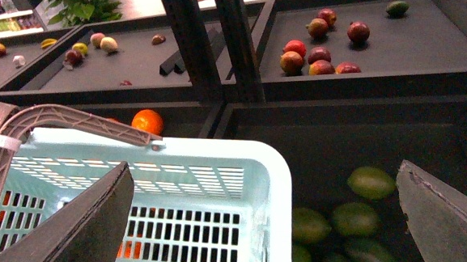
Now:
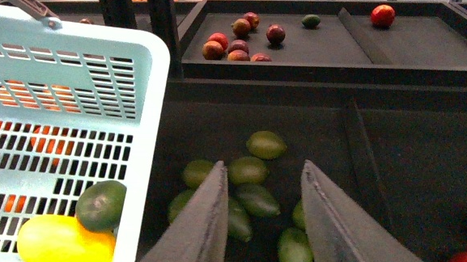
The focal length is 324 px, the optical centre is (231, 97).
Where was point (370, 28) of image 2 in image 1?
out of view
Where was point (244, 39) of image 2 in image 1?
[322, 41]
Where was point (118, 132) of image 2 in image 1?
[223, 211]
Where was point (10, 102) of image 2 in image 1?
hidden
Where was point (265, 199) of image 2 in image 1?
[383, 259]
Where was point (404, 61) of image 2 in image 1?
out of view
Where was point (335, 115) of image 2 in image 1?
[448, 133]
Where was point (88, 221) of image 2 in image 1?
out of view
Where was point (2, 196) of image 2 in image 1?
out of view
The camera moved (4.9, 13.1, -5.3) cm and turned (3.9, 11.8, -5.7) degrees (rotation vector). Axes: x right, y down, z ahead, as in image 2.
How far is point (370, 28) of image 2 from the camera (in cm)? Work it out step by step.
Same point in image 1: out of view, so can't triangulate
Depth by eye ≈ 137.4 cm
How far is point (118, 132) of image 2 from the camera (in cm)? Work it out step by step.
Same point in image 1: (223, 211)
Lens distortion: small
Corrected for the turn = (223, 211) rotated by (-3.9, -11.8, 5.7) degrees = (141, 236)
Shift in y = 236 - 132 = 104 px
Pixels from centre = 236 - 97 = 139 px
Depth = (focal length · move down - pixels from centre · move ahead) / shift = (324 · 13.1 - 139 · (-5.3)) / 104 = (4244.4 - (-736.7)) / 104 = 4981.1 / 104 = 47.9 cm
